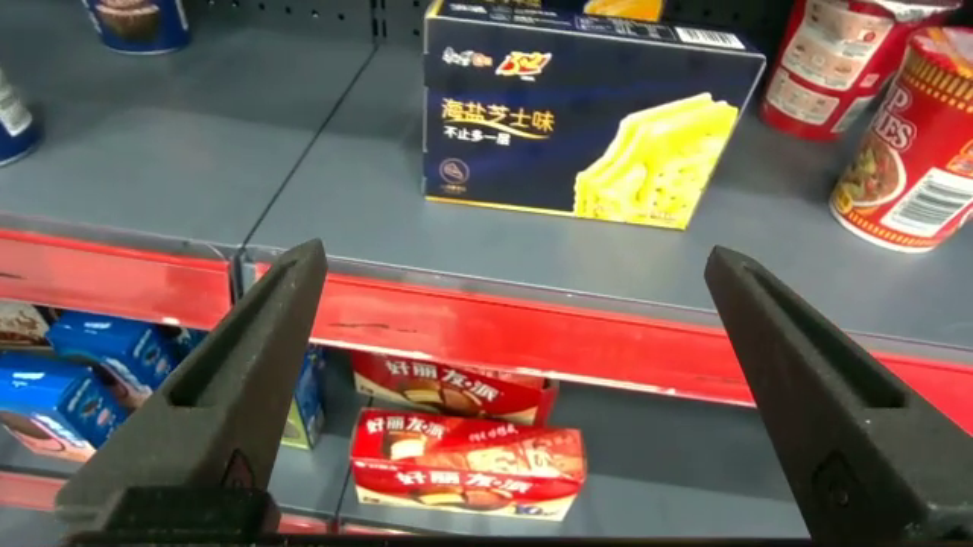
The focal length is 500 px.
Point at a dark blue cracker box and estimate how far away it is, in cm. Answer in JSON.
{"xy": [586, 135], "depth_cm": 27.7}
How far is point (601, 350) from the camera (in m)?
0.27
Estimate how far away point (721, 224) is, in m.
0.33
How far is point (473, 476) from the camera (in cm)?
52.2
